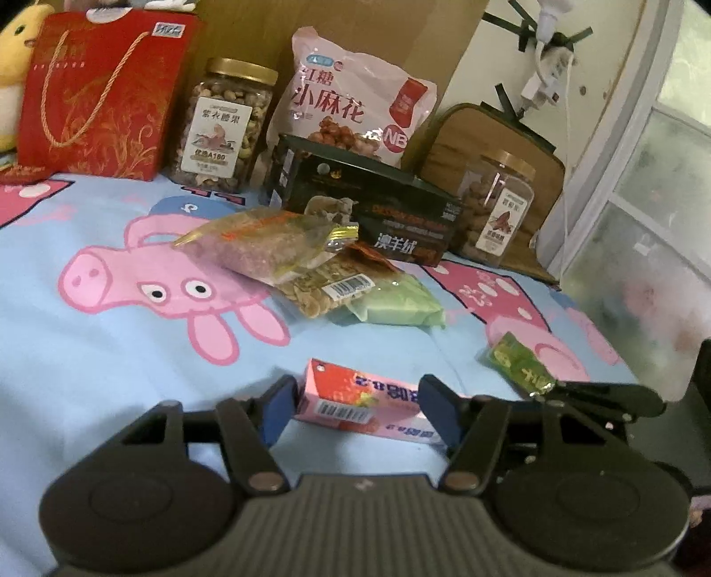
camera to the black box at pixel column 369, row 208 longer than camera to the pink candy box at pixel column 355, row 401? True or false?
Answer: true
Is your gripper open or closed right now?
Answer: Your question has a clear answer: my gripper is open, with its fingers apart.
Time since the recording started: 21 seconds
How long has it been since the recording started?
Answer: It has been 21 seconds since the recording started.
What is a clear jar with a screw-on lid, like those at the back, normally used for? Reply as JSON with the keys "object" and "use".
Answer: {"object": "clear jar", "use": "storing food such as nuts or snacks"}
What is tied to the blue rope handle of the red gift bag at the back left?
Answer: The handle is gold, not blue.
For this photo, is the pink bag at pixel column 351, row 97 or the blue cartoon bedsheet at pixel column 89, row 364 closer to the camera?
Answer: the blue cartoon bedsheet
